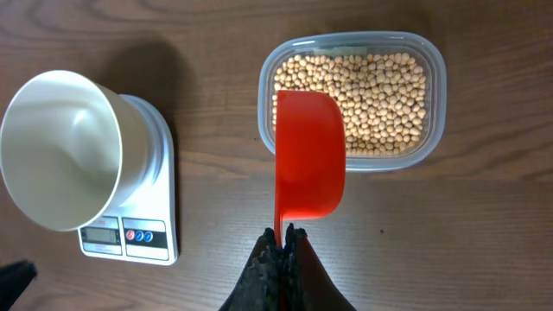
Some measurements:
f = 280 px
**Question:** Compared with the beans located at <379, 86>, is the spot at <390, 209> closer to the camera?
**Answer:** No.

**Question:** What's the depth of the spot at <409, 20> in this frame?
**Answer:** 29.6 cm.

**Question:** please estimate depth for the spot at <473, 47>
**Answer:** 28.2 cm.

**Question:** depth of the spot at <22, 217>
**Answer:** 44.2 cm.

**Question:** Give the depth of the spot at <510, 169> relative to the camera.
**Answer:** 27.6 cm.

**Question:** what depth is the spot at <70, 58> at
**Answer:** 41.1 cm.

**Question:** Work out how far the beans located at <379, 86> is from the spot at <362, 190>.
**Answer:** 11.7 cm.

